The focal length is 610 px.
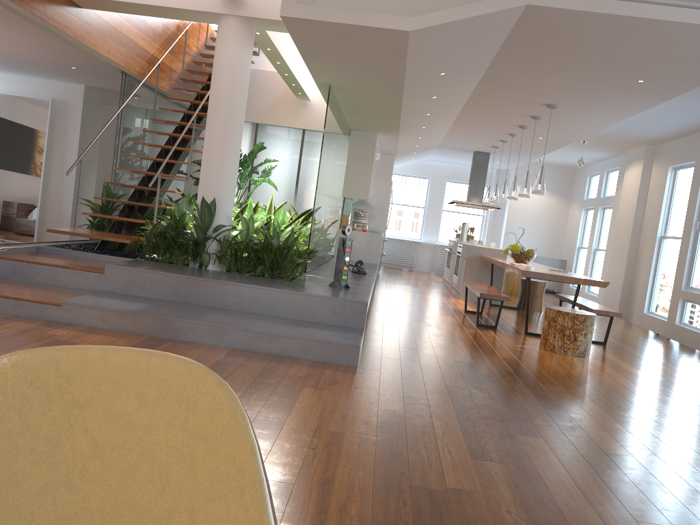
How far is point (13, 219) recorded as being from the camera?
8.66 m

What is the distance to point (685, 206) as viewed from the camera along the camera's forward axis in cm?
824

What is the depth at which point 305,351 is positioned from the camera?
411 centimetres

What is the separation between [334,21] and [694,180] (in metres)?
5.95

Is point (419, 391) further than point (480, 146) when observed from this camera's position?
No

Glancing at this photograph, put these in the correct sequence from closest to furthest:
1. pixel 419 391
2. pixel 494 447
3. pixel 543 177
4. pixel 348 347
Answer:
pixel 494 447 → pixel 419 391 → pixel 348 347 → pixel 543 177

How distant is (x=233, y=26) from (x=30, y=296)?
276 centimetres

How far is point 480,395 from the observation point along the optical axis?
3.80 m

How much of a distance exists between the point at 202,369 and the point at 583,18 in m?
4.01

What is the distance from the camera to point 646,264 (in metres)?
8.93

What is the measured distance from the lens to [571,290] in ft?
40.3

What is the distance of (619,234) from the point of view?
980cm

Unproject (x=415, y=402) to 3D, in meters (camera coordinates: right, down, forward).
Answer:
(0.37, 0.80, 3.46)

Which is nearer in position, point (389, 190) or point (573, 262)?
point (389, 190)

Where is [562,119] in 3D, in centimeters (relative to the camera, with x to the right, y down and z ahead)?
(259, -174, 736)

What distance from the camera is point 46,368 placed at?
89 centimetres

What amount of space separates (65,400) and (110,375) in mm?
71

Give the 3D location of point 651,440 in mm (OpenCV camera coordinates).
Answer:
(1667, 983, 3348)

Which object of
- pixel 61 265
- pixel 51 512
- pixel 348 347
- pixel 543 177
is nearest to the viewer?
pixel 51 512

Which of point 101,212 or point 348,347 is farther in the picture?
point 101,212

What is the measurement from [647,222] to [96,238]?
25.2ft

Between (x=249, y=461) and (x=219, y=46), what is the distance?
16.3ft

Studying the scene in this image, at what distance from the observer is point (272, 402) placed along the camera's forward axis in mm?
3098
